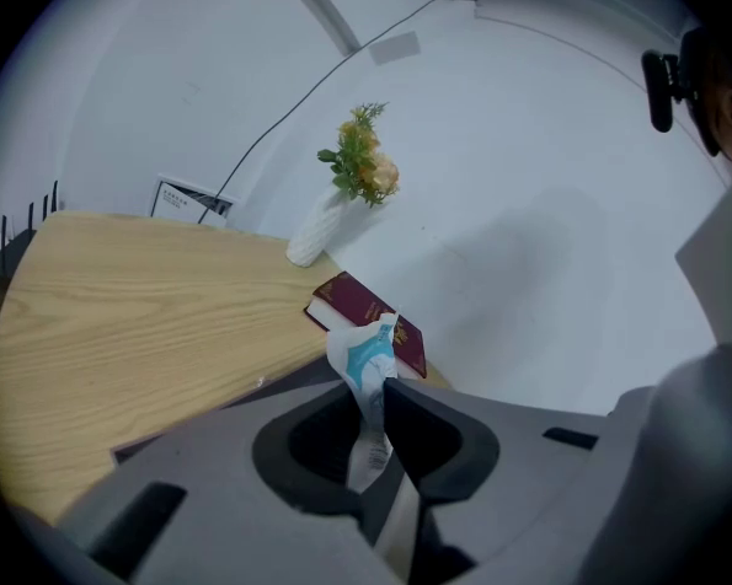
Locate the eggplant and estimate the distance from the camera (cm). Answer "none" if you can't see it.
none

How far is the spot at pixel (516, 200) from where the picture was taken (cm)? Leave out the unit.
32.8

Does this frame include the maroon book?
Yep.

